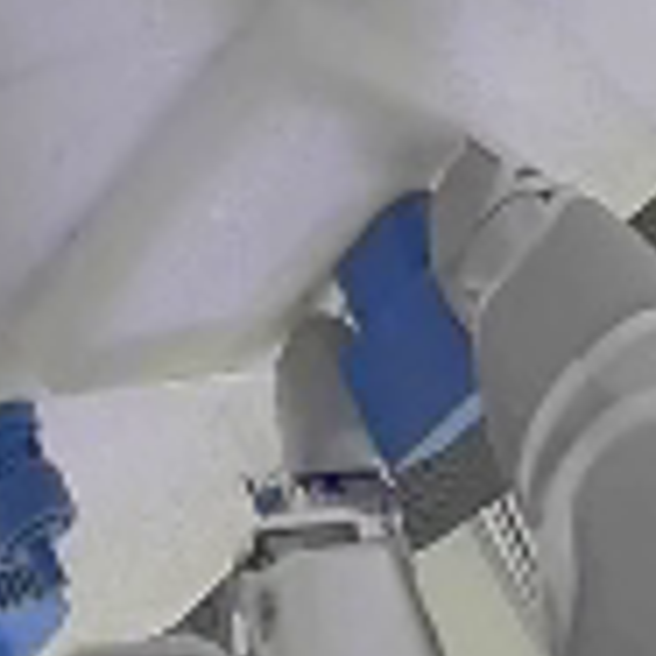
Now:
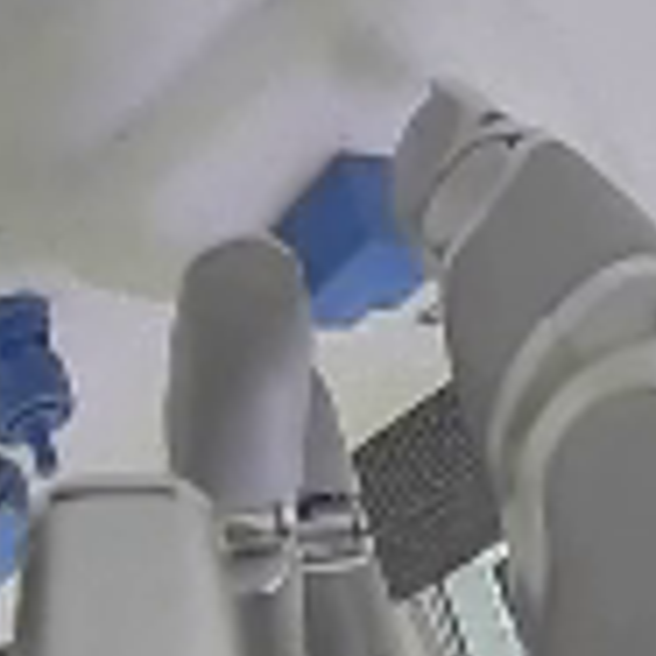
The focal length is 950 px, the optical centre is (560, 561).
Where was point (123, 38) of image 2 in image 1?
[56, 143]
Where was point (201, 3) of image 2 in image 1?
[139, 82]
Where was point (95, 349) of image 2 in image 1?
[89, 448]
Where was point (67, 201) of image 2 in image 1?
[26, 310]
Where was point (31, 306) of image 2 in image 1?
[17, 414]
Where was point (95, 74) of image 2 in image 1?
[32, 185]
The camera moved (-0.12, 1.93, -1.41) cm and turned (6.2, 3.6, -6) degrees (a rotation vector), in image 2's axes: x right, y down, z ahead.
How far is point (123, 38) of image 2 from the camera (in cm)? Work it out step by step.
Match in image 1: (56, 143)
Lens distortion: too large to triangulate
Estimated depth ≈ 9.9 cm
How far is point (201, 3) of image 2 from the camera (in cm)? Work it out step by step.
Match in image 1: (139, 82)
Lens distortion: too large to triangulate
Estimated depth ≈ 10.1 cm
